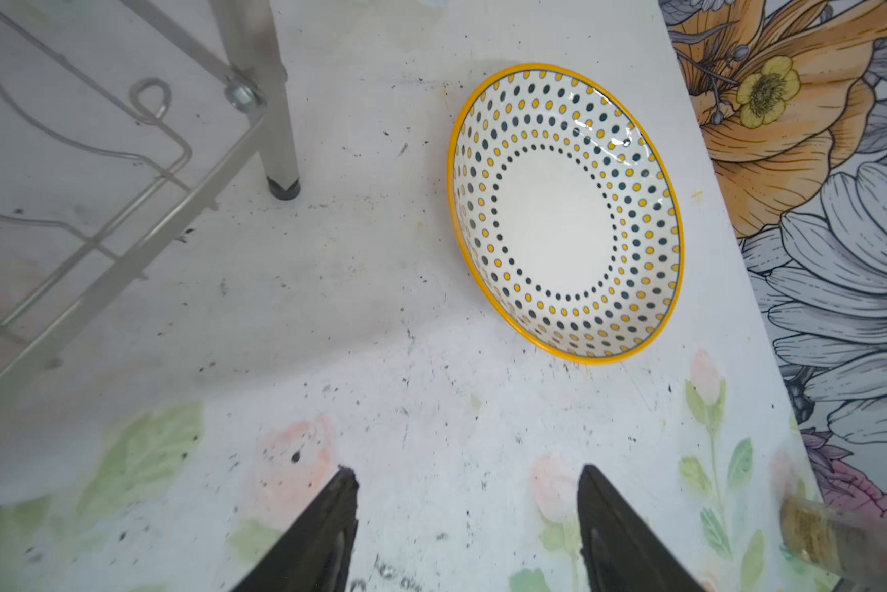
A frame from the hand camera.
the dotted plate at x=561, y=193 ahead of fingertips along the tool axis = 21.6 cm
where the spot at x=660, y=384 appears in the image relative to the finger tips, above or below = above
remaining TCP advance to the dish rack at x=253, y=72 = 7.3 cm
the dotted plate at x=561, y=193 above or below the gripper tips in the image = above
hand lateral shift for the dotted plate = 7.7 cm to the right
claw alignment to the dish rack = 7.1 cm to the left, then 9.8 cm up
